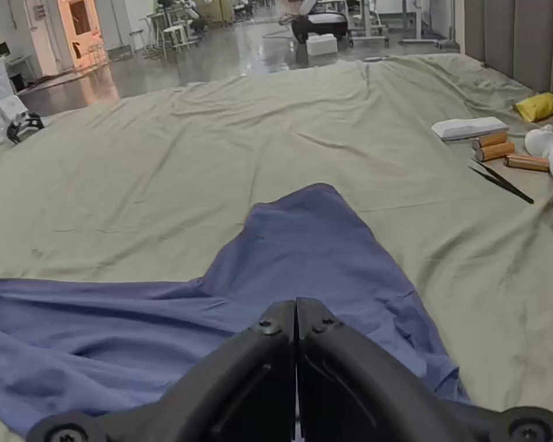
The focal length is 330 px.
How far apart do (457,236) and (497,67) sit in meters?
0.699

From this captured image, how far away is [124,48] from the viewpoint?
5.779 metres

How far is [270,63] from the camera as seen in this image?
10.503ft

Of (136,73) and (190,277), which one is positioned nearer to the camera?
(190,277)

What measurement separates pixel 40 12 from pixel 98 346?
8.295 m

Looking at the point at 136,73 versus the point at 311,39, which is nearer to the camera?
the point at 311,39

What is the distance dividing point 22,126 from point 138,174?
847mm

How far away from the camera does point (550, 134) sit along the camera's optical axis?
0.398 meters

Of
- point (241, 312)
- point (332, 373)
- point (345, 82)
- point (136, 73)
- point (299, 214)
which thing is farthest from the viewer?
point (136, 73)

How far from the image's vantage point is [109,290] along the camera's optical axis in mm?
369

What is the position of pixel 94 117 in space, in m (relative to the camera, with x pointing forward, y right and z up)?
(0.976, -0.626, 0.327)

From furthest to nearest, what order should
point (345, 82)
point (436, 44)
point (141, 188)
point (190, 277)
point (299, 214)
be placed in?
point (436, 44) → point (345, 82) → point (141, 188) → point (299, 214) → point (190, 277)

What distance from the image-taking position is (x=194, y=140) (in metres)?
0.666

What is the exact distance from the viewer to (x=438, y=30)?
3084mm

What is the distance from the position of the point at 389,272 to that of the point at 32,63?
813.9 centimetres

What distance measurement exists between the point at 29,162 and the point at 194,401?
1.006m

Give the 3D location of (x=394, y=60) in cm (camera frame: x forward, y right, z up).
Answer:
(91.5, 37.8, 50.4)

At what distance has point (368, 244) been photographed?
36.4 centimetres

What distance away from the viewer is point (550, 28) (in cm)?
44.4

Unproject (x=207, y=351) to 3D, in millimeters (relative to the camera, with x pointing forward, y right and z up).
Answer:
(297, -65, -125)

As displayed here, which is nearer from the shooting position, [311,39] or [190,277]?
[190,277]

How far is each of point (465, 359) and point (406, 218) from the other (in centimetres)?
19.3

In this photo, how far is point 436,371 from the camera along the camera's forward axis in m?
0.228
